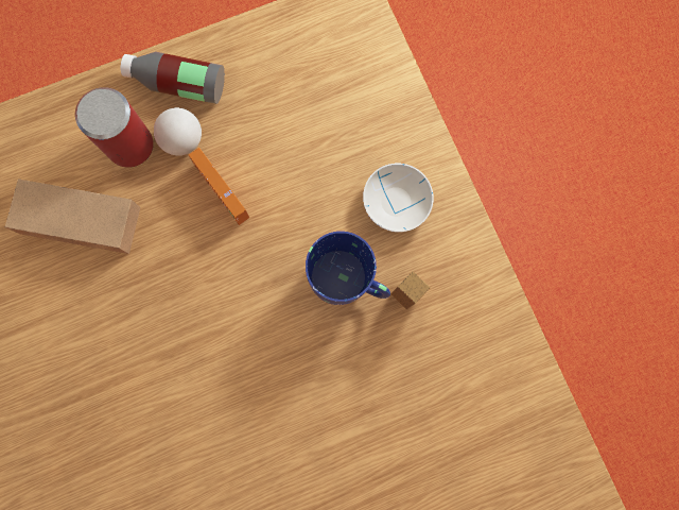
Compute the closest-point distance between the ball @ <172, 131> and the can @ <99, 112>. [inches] 0.3
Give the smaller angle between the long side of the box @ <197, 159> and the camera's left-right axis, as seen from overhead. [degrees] 53
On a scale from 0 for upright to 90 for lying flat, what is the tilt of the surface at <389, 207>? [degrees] 89
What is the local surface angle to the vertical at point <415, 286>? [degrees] 90
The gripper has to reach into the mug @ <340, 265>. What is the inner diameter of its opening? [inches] 3.2
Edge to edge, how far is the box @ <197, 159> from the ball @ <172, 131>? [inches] 0.3
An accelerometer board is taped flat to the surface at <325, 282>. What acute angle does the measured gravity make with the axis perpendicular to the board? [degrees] 0
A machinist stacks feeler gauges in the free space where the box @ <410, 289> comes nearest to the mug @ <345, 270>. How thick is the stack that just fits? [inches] 0.3
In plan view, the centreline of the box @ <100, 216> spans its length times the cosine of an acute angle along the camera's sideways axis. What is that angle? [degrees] 10
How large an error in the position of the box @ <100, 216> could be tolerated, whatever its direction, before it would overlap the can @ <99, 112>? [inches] 2.0
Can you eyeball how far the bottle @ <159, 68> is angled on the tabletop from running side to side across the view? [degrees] 11
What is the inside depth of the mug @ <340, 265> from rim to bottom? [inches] 3.8
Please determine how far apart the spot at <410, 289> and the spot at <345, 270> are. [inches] 4.4
